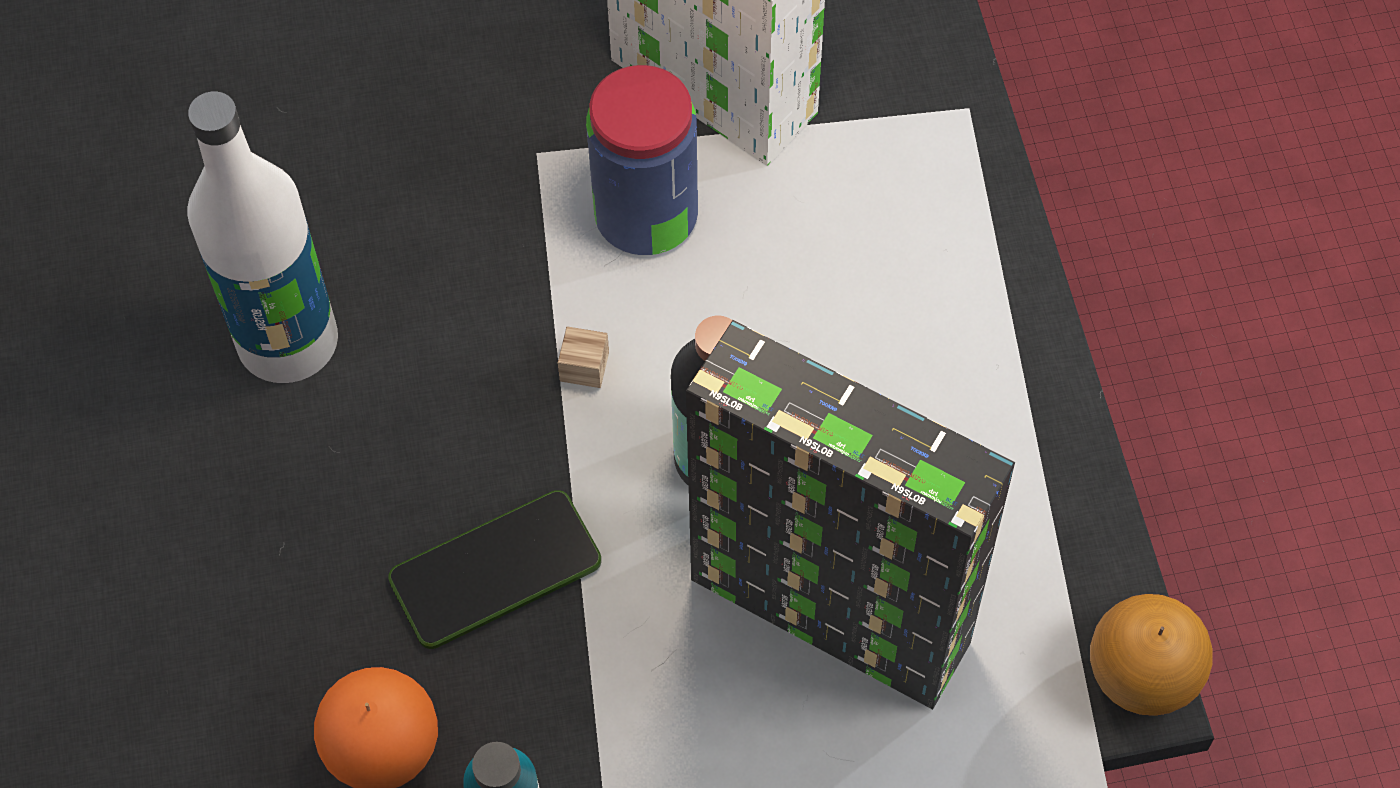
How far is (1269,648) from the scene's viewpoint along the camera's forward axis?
2.543m

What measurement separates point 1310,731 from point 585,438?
41.93 inches

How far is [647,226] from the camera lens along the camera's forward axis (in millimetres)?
1800

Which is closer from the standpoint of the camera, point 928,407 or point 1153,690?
point 1153,690

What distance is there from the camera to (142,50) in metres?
1.936

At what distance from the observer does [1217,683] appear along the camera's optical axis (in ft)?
8.285

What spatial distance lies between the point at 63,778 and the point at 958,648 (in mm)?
616

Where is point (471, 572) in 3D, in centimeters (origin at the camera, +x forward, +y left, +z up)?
(171.6, 16.1, -12.6)

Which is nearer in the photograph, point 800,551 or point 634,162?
point 800,551

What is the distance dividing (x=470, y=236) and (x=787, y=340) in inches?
10.13

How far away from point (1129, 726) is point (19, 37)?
1.021m

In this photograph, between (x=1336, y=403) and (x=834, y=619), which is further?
(x=1336, y=403)

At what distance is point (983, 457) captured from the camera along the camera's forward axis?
4.721 ft

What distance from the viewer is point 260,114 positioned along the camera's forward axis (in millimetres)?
1907

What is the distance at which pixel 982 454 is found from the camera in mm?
1440

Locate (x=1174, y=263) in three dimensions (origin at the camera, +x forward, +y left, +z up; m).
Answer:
(2.758, -0.538, 0.148)

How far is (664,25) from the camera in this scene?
1824 mm
